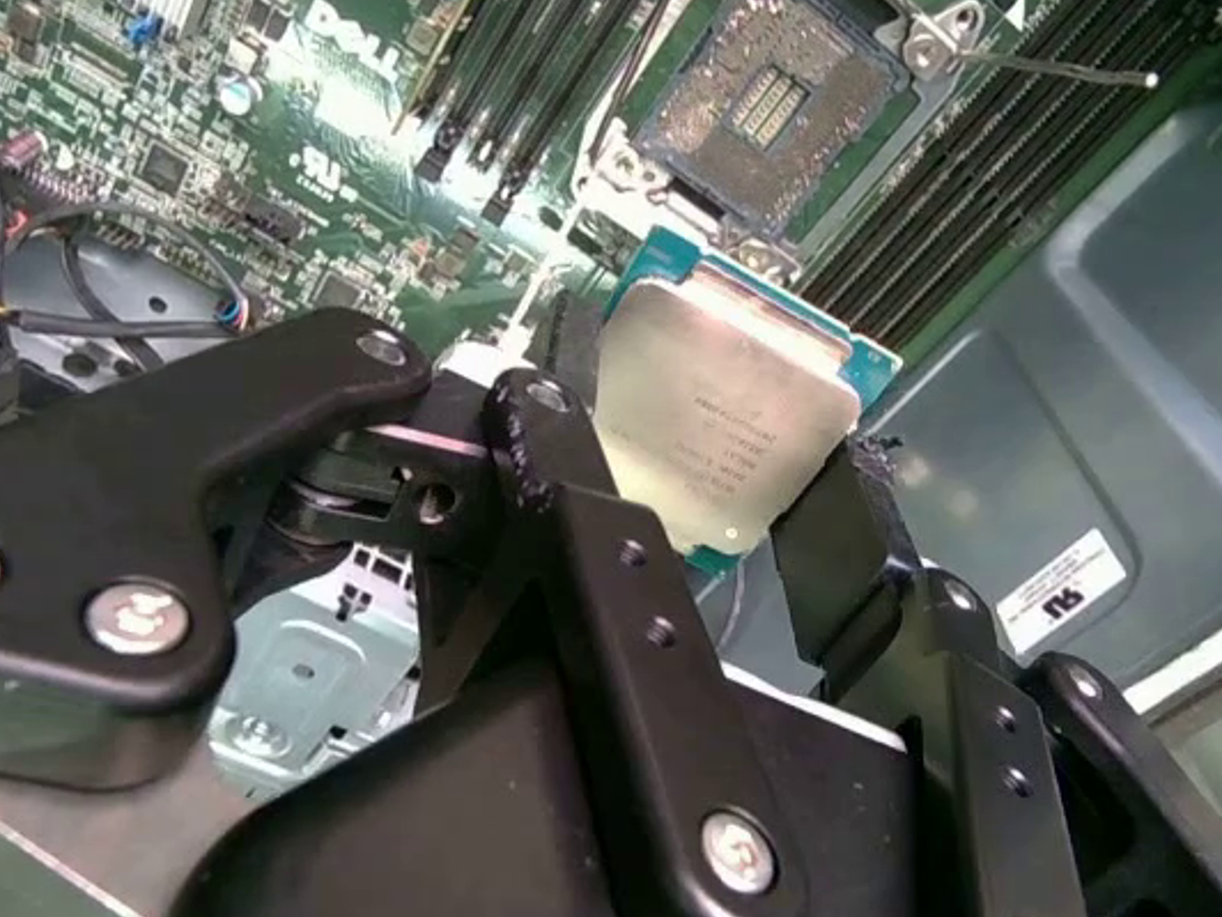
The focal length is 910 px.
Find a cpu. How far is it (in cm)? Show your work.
Pixel: (722, 428)
Edge pixels: (600, 336), (816, 472)
Apparent size = sqrt((816 - 600)^2 + (472 - 336)^2) = 255 px
Real size: about 4.2 cm
Depth = focal length * real size / apparent size = 910 * 4.2 / 255 = 15.0 cm
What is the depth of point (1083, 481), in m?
0.213
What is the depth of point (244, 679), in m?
0.265
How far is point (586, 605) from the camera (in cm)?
7.7
